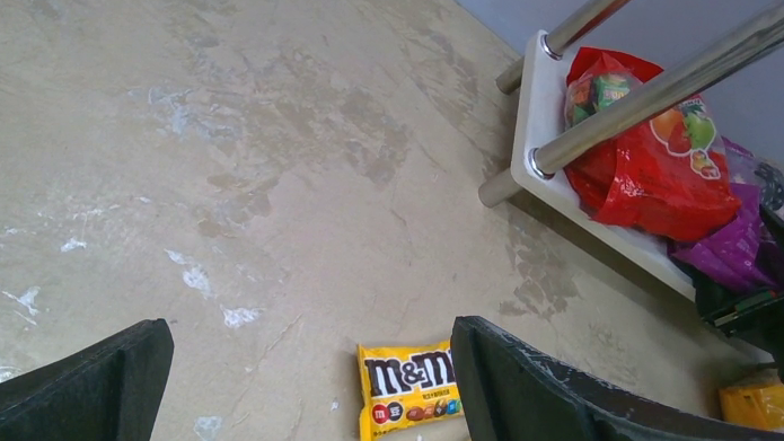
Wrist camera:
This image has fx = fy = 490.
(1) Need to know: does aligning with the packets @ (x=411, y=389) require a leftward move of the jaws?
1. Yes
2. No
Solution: 2
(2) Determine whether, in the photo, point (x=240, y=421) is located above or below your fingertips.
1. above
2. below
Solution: 2
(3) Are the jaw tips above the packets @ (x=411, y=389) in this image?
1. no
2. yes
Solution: 2
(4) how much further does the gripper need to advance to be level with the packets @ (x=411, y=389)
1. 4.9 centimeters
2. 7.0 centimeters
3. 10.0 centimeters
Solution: 2
